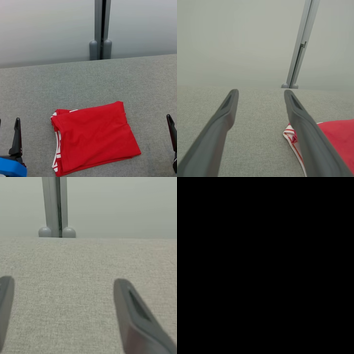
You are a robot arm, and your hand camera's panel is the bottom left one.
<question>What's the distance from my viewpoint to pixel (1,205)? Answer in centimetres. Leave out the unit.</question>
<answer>71.2</answer>
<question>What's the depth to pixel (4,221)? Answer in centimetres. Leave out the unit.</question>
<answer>73.9</answer>
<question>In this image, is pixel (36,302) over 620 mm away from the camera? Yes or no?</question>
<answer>No.</answer>
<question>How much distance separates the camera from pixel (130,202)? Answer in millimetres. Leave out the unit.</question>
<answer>695</answer>
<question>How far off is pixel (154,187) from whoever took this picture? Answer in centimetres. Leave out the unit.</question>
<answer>66.9</answer>
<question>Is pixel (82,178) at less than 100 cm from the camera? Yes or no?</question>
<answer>Yes.</answer>
